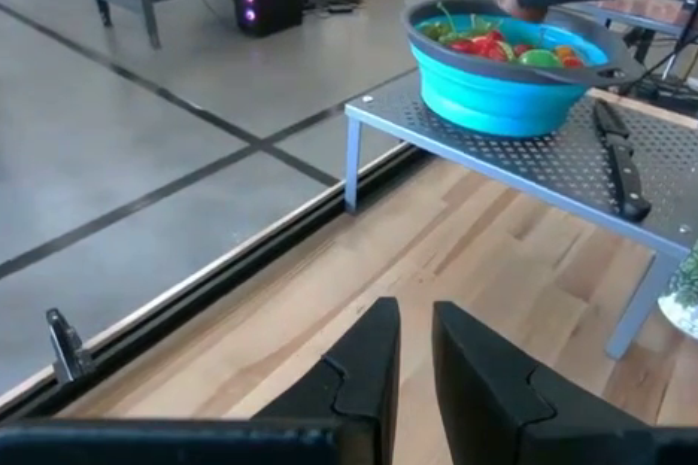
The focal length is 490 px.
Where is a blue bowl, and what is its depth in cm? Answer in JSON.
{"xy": [503, 99], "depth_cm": 39.1}
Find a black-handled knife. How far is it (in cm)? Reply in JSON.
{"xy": [609, 124], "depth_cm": 46.7}
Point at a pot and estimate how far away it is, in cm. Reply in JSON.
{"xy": [691, 318], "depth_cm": 42.6}
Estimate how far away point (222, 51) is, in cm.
324.4
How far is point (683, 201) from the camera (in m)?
0.383
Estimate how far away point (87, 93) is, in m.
2.665
